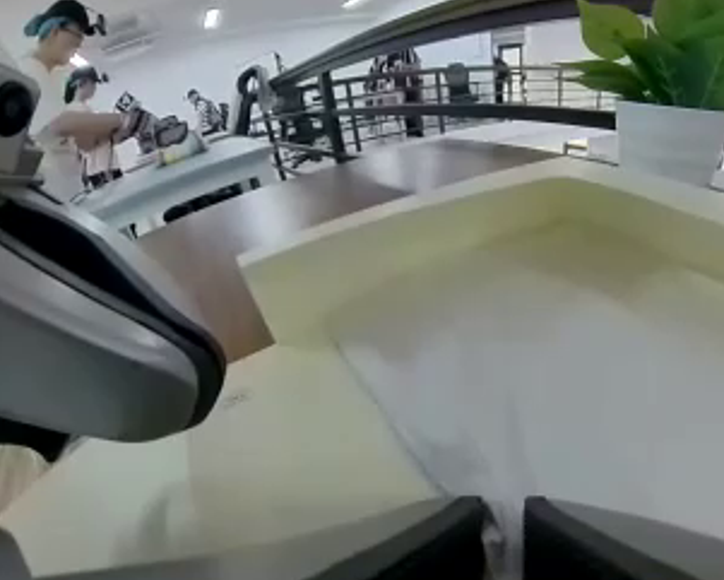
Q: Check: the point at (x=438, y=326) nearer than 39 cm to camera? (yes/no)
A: Yes
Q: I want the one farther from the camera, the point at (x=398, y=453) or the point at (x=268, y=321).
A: The point at (x=268, y=321)
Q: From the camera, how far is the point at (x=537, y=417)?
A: Around 12.0 cm
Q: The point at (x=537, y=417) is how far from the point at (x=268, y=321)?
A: Around 14.3 cm
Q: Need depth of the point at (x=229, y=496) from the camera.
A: Around 14.6 cm
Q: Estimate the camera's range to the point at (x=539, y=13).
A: Around 47.9 cm
